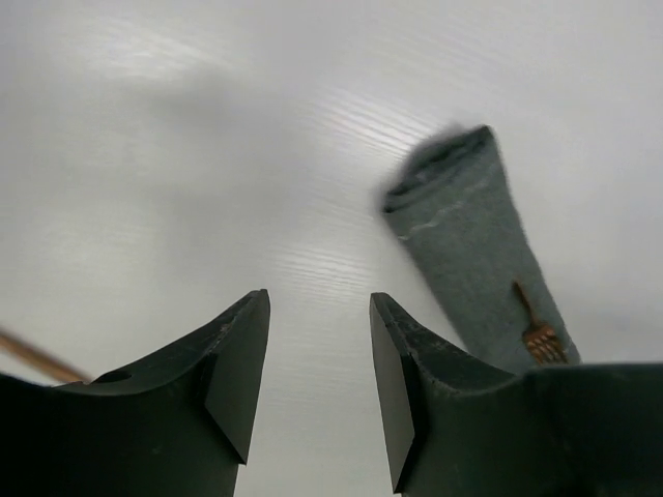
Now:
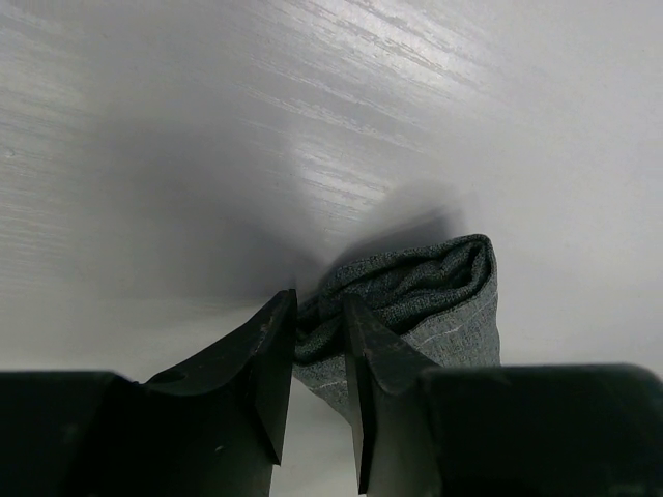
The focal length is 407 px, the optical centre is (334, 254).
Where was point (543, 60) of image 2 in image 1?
[506, 33]
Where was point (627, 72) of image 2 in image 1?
[553, 40]
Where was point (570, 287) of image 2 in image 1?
[569, 192]
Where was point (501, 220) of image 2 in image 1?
[507, 128]
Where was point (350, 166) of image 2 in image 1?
[422, 87]
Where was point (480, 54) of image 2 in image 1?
[475, 30]
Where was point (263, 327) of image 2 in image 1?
on the gripper
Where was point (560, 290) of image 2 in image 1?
[563, 194]
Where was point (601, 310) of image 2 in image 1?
[602, 219]
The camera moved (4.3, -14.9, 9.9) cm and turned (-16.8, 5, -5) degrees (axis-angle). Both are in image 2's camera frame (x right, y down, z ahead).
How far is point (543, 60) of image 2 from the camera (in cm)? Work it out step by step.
Match in image 1: (506, 33)
Lens distortion: small
With the camera's turn undone = (506, 33) rotated by (16.8, -5, 5) degrees = (528, -123)
Shift in y = -123 − 60 = -183 px
Pixels from centre = -123 − 254 = -377 px
Depth = (focal length × move down − pixels from centre × move ahead) / shift = (407 × (-14.9) − (-377) × 9.9) / (-183) = (-6064.3 − (-3732.3)) / (-183) = -2332 / (-183) = 12.7 cm
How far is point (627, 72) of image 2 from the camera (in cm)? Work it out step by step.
Match in image 1: (553, 40)
Lens distortion: small
With the camera's turn undone = (553, 40) rotated by (16.8, -5, 5) degrees = (577, -104)
Shift in y = -104 − 72 = -176 px
Pixels from centre = -104 − 254 = -358 px
Depth = (focal length × move down − pixels from centre × move ahead) / shift = (407 × (-14.9) − (-358) × 9.9) / (-176) = (-6064.3 − (-3544.2)) / (-176) = -2520.1 / (-176) = 14.3 cm
